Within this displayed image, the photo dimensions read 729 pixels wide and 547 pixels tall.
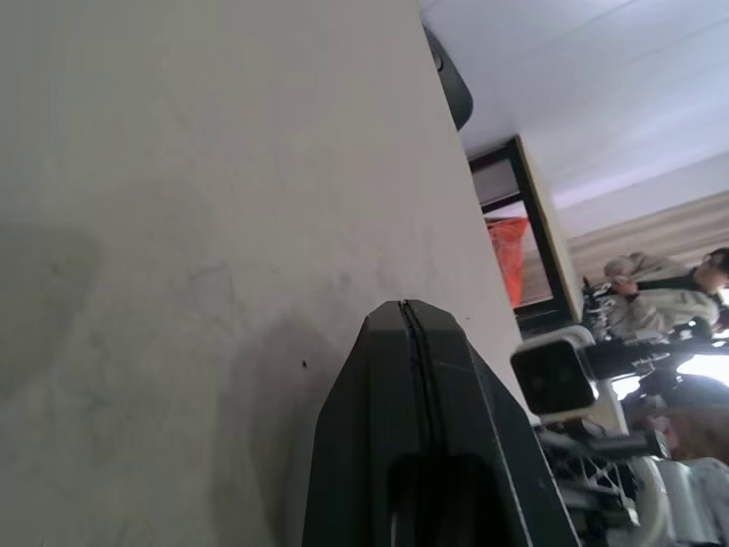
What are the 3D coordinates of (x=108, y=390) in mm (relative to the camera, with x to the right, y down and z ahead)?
(-59, 26, 101)

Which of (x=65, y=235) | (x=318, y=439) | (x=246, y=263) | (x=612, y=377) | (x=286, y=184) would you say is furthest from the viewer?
(x=612, y=377)

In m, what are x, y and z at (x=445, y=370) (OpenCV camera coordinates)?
(0.012, 0.014, 0.067)

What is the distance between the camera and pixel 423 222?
353mm

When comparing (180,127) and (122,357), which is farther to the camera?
(180,127)

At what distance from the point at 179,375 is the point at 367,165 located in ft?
0.643

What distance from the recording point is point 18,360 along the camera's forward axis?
0.288ft

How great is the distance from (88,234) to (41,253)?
0.012 metres

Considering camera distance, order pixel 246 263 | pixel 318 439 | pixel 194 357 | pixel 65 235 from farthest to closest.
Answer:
pixel 246 263 > pixel 194 357 > pixel 65 235 > pixel 318 439

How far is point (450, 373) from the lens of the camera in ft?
0.219

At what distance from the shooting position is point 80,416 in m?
0.095

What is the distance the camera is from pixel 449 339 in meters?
0.073

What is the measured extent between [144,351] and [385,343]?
0.071 metres

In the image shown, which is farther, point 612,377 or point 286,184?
point 612,377

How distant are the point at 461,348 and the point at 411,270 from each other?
0.229 meters

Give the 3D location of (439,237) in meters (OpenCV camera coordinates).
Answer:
(0.064, -0.033, 0.381)

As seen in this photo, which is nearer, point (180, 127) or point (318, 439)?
point (318, 439)

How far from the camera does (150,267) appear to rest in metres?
0.121

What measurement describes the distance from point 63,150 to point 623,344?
278 mm

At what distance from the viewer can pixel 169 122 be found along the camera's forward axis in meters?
0.142

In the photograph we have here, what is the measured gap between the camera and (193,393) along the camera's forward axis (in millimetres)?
121

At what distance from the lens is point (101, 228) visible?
11.1 centimetres

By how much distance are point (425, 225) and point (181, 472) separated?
0.276 metres
